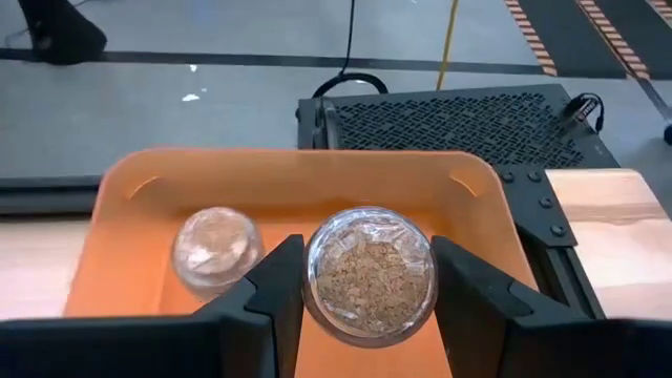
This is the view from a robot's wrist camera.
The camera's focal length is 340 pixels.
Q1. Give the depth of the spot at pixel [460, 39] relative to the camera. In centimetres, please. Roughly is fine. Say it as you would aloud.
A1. One hundred seventy-six centimetres

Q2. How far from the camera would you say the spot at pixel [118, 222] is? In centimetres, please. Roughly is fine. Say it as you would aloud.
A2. Fifteen centimetres

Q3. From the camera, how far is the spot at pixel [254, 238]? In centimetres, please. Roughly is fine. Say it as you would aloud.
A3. Fifteen centimetres

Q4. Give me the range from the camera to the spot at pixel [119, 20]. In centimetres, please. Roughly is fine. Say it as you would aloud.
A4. One hundred fifty-four centimetres

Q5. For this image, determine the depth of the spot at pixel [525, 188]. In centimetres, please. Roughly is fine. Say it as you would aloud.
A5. Twenty-three centimetres

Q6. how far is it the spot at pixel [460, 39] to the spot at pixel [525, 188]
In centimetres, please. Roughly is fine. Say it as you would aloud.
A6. One hundred seventy-nine centimetres

